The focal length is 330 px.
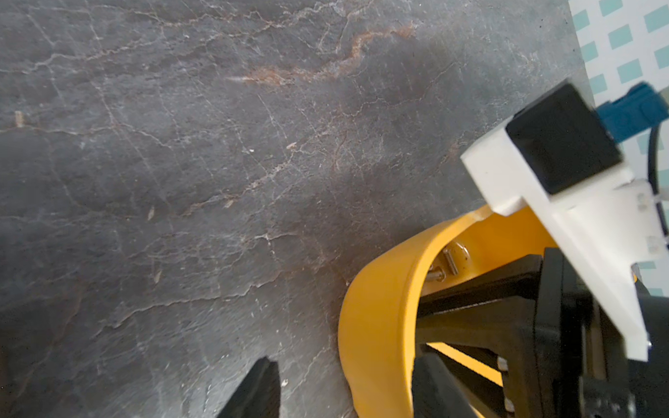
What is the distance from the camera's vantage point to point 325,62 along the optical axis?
0.690 ft

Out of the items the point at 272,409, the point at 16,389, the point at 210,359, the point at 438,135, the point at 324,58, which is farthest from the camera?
the point at 438,135

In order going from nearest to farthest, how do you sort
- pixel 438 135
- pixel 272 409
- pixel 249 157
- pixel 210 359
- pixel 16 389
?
pixel 272 409, pixel 16 389, pixel 210 359, pixel 249 157, pixel 438 135

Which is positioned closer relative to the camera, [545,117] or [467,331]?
[545,117]

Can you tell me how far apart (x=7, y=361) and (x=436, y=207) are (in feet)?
0.778

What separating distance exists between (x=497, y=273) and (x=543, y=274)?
2.6 centimetres

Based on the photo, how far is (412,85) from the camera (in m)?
0.258

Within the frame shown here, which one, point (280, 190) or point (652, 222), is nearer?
point (652, 222)

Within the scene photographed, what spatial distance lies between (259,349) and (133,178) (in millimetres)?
91

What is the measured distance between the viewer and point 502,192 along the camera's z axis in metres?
0.129

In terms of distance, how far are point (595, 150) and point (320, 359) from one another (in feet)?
0.486

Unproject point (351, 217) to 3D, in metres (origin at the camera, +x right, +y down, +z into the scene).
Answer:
(0.011, 0.004, 0.202)

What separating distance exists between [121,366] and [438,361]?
117mm

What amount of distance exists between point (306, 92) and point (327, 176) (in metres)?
0.050

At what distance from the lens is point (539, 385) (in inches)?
5.38

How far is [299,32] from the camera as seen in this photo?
0.202 meters

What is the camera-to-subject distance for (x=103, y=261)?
0.130 meters

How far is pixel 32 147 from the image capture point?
4.82 inches

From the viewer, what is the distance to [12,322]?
0.372 ft

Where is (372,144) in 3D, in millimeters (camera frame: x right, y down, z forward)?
(26, -42, 222)

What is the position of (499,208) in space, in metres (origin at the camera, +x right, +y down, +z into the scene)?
(0.067, -0.001, 0.132)

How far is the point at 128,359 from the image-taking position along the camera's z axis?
0.427 ft

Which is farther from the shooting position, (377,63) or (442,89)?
(442,89)
